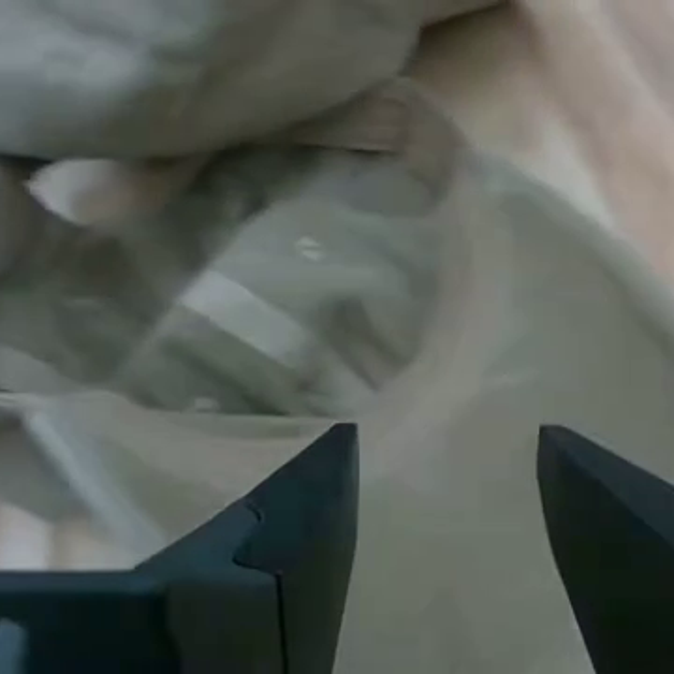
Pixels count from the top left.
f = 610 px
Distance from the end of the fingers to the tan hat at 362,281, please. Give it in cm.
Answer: approx. 11.5 centimeters
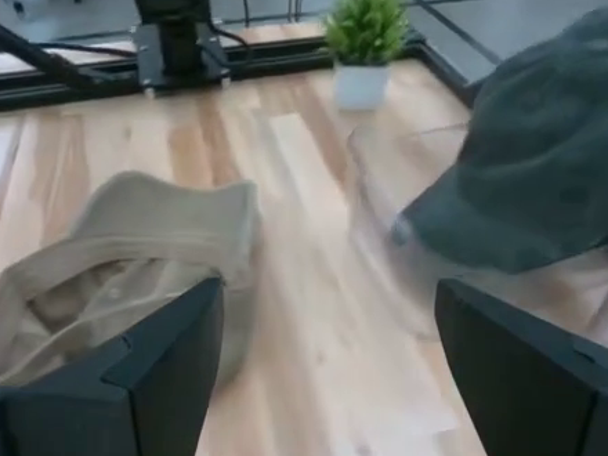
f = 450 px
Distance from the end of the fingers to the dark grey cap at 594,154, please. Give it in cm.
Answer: approx. 25.5 centimeters
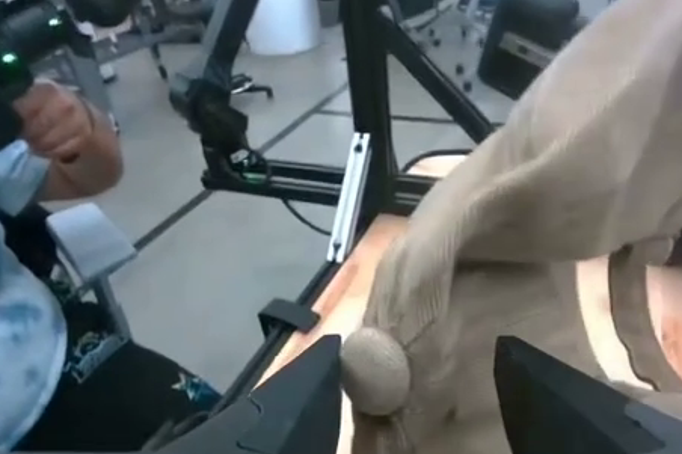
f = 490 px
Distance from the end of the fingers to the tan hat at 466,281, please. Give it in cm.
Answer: approx. 1.9 centimeters
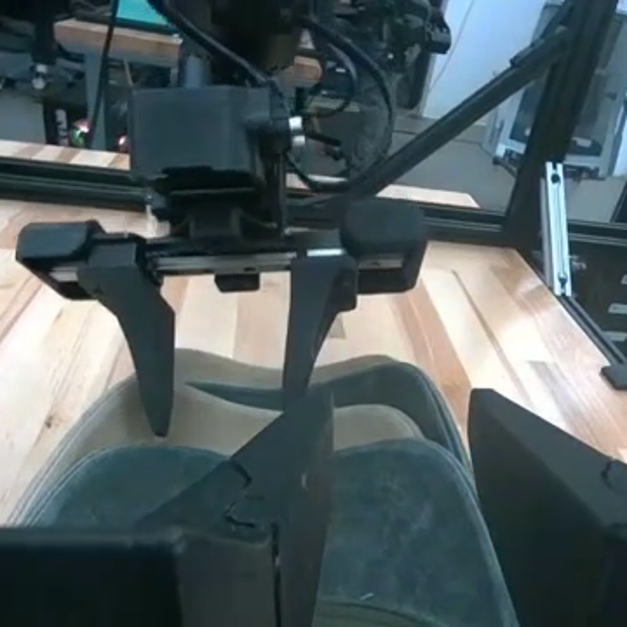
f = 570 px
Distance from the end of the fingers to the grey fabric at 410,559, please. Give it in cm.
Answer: approx. 12.2 centimeters
